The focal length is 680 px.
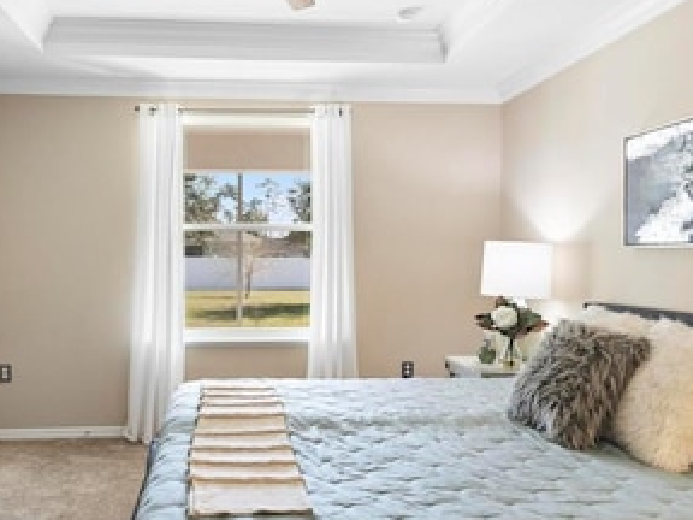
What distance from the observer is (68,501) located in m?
3.30

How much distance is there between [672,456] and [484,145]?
322 centimetres

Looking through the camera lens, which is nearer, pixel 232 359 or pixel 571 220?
pixel 571 220

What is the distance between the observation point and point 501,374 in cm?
388

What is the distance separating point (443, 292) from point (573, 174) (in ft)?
4.41

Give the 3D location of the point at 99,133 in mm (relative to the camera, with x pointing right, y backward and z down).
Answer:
(-1694, -4536, -856)

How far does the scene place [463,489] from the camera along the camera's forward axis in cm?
187

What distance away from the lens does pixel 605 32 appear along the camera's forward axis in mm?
3610

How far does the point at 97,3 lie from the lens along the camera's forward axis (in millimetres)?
3650

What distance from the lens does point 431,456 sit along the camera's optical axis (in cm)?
219

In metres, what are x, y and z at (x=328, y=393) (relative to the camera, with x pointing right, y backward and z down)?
(-0.09, -3.06, 0.61)

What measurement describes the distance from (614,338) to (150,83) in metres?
3.43

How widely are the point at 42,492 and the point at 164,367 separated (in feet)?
4.03

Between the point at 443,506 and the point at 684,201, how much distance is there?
192cm

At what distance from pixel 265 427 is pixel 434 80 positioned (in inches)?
121

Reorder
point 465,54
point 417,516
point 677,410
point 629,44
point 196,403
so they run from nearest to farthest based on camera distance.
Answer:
point 417,516
point 677,410
point 196,403
point 629,44
point 465,54

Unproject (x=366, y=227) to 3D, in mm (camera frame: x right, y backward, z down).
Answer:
(127, -4870, -222)

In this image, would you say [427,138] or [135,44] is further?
[427,138]

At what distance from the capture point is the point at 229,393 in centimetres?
294

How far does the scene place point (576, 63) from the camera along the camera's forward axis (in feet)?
13.0

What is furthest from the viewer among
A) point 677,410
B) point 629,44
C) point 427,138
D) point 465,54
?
point 427,138

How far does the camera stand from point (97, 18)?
3.88 meters
